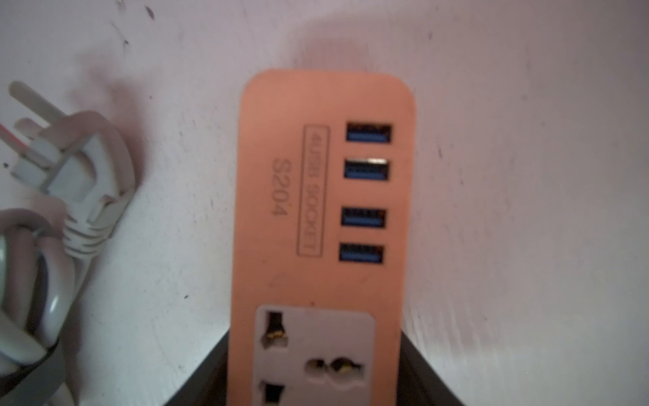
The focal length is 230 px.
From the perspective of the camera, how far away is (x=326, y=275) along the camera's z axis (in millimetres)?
65

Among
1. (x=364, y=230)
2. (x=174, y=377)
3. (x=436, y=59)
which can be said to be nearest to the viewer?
(x=364, y=230)

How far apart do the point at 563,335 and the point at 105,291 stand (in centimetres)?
20.0

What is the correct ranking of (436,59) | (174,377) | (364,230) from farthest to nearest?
1. (174,377)
2. (436,59)
3. (364,230)

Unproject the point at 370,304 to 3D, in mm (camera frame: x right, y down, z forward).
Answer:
(16, 27, 65)

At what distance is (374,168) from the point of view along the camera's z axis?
64 millimetres

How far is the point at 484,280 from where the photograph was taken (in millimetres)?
92

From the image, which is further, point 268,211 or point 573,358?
point 573,358

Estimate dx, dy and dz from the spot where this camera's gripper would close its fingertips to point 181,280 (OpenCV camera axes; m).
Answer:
(-0.062, -0.017, 0.009)

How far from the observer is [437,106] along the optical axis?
0.285 feet

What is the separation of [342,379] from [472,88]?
103 mm

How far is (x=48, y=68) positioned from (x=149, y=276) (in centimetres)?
9.5

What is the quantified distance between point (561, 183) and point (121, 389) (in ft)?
0.700

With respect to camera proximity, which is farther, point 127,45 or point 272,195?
point 127,45

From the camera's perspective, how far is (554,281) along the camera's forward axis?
0.088 meters

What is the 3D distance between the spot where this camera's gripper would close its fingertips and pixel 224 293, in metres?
0.044

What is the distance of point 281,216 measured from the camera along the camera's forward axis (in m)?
0.066

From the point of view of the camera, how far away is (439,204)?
0.297 feet

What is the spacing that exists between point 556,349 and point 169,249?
0.547ft

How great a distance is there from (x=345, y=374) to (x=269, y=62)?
0.343ft

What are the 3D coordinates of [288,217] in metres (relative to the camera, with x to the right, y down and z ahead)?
(-0.007, 0.004, 0.066)

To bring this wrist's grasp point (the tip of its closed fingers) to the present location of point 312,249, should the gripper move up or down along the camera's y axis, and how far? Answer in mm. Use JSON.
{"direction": "up", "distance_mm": 38}

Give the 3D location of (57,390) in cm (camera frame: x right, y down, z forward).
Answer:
(-12.2, 8.3, 10.7)

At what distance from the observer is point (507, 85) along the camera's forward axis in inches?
3.29

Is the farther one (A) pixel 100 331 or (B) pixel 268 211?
(A) pixel 100 331

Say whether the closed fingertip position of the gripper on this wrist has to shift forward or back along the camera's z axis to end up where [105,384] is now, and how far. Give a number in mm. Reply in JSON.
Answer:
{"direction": "forward", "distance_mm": 19}

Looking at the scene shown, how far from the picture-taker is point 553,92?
82 mm
